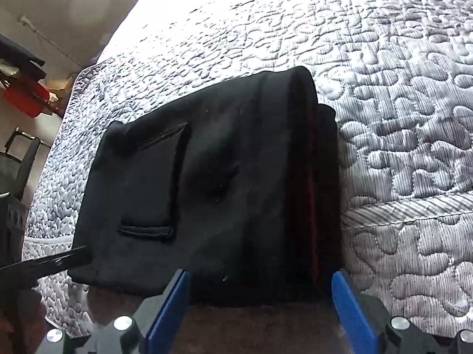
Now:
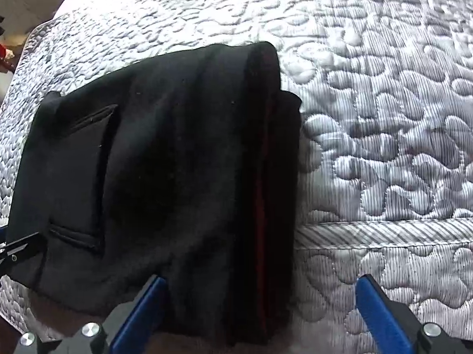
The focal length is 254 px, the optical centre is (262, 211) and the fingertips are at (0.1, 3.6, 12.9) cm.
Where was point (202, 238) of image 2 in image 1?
[261, 223]
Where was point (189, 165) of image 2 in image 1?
[251, 166]
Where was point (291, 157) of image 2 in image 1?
[333, 156]
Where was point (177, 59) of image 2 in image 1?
[233, 84]
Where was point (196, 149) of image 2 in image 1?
[255, 153]
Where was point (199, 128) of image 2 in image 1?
[258, 137]
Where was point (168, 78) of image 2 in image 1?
[231, 99]
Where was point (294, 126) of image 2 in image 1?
[331, 132]
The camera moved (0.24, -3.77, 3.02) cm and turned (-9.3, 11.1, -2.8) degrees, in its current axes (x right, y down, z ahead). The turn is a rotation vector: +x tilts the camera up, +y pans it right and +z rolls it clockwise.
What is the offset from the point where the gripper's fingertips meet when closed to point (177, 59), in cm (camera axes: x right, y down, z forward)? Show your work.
Match in image 1: (233, 84)
Lens distortion: too large to triangulate
Depth ≈ 11.6 cm
Right of the camera ≈ -4.7 cm
Down from the camera ≈ -8.4 cm
From the fingertips = (right, down, depth) - fingertips = (-4.7, -8.4, 11.6) - (0.1, 3.6, 12.9) = (-4.8, -12.0, -1.3) cm
If I closed now, would that point be between the fingertips? no
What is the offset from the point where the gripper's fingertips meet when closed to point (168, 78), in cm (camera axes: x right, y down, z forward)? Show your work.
Match in image 1: (231, 99)
Lens distortion: too large to triangulate
Depth ≈ 11.5 cm
Right of the camera ≈ -5.0 cm
Down from the camera ≈ -7.1 cm
From the fingertips = (right, down, depth) - fingertips = (-5.0, -7.1, 11.5) - (0.1, 3.6, 12.9) = (-5.1, -10.7, -1.4) cm
If I closed now, would that point be between the fingertips? no
